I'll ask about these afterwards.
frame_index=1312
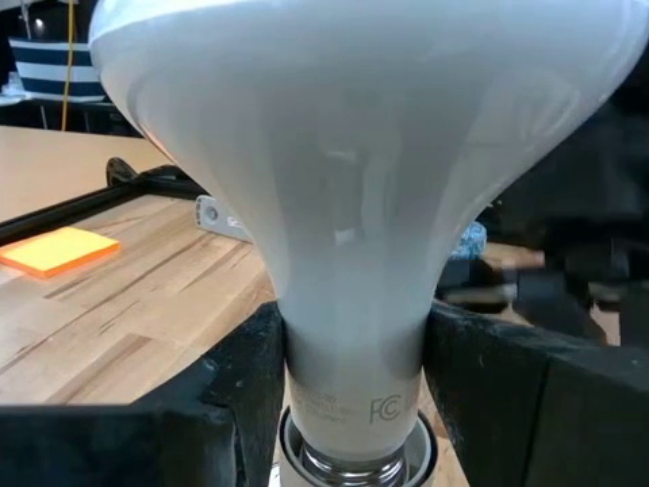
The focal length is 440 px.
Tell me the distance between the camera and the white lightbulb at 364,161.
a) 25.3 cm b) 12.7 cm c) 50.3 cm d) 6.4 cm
d
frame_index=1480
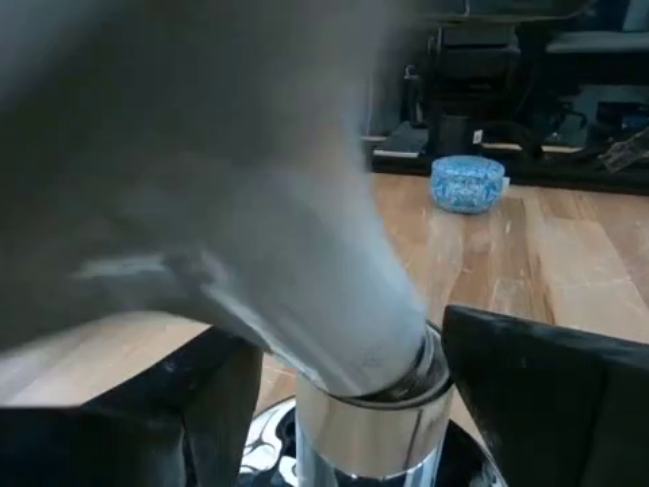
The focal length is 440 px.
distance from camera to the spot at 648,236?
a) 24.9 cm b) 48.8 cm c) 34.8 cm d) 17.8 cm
c
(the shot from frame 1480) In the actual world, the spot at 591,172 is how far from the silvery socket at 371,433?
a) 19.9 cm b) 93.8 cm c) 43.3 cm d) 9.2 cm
c
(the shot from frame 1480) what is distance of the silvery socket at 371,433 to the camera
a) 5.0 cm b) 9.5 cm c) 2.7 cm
b
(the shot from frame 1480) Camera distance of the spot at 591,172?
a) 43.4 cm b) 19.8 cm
a
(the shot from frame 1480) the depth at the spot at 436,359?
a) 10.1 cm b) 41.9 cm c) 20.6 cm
a
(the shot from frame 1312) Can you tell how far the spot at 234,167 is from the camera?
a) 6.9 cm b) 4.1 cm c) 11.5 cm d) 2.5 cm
a
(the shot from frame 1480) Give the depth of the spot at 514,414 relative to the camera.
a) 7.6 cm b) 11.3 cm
a
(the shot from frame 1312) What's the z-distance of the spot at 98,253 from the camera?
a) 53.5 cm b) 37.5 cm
b
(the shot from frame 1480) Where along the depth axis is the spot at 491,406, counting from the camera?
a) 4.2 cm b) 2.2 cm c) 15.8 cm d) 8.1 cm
d
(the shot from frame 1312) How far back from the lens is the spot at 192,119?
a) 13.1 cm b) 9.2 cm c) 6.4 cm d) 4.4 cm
c
